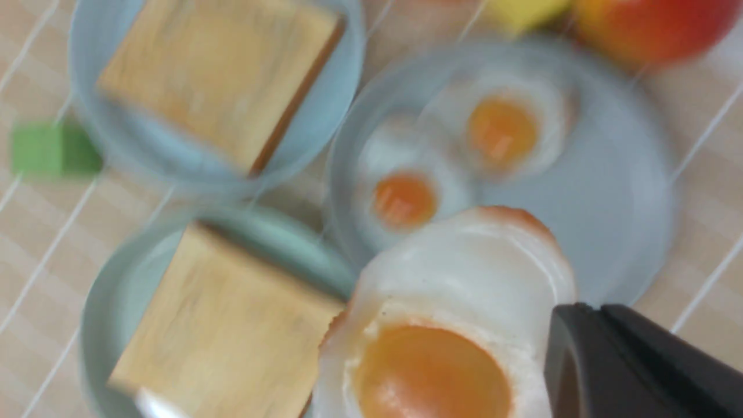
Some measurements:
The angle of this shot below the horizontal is 80 deg.
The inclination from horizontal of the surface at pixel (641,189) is 39 deg.
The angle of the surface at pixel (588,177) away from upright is 87 deg.
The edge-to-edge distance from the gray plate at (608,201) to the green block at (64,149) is 6.1 inches.
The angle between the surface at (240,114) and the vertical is 89 deg.
